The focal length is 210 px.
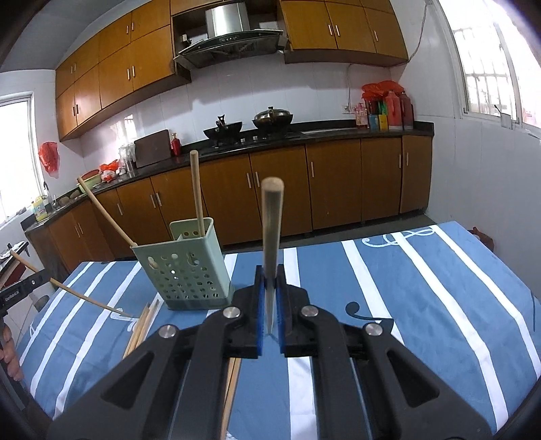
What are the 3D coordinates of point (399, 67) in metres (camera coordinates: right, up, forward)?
(1.275, 1.495, 1.308)

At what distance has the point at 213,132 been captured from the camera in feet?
4.622

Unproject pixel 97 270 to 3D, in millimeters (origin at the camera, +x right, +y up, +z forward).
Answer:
(-520, -152, 453)

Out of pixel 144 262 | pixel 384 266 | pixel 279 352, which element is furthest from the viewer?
pixel 384 266

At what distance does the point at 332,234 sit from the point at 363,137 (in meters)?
0.789

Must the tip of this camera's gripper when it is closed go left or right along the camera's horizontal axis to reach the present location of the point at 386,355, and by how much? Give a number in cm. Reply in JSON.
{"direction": "right", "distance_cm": 3.8}

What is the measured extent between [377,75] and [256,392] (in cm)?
242.3

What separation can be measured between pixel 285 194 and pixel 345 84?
50.32 inches

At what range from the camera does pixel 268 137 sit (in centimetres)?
146.6

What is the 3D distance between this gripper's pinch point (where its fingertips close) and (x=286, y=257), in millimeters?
305

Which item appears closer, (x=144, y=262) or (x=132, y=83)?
(x=144, y=262)

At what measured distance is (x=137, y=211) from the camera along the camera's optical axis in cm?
144.1

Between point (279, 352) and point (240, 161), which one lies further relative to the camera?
point (240, 161)

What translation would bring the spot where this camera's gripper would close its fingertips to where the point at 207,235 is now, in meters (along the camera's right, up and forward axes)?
(-0.082, 0.018, 0.135)

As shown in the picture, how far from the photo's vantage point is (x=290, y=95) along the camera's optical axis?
1638 millimetres

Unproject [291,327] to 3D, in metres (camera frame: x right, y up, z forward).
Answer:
(0.009, -0.042, 0.074)

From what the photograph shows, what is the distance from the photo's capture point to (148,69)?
3.709 ft

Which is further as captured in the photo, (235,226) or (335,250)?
(235,226)

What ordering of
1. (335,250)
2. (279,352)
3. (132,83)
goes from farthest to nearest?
(132,83) > (335,250) > (279,352)

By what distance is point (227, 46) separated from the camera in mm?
1140

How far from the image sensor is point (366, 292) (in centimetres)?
30.4

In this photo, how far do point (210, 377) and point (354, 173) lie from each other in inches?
60.86

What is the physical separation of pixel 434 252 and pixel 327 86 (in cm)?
183.5

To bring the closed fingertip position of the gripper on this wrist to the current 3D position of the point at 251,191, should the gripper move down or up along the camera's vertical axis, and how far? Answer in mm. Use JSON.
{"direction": "up", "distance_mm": 240}

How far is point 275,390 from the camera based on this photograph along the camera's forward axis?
18.5 cm

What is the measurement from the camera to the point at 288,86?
5.257ft

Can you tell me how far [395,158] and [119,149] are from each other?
8.258 ft
